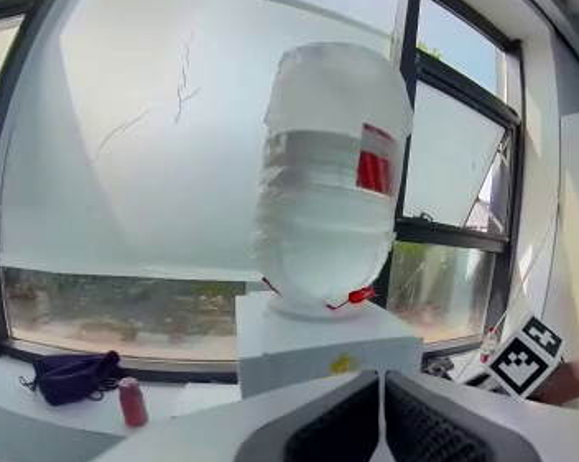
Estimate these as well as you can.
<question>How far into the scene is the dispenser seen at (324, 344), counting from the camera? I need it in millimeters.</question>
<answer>322</answer>
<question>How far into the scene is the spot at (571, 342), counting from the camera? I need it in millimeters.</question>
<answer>639</answer>
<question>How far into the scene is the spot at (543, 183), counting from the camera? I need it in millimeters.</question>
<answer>924</answer>
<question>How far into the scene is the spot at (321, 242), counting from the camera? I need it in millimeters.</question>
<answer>365</answer>
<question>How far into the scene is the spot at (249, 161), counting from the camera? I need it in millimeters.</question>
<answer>976</answer>
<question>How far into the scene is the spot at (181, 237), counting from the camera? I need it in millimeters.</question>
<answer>963</answer>
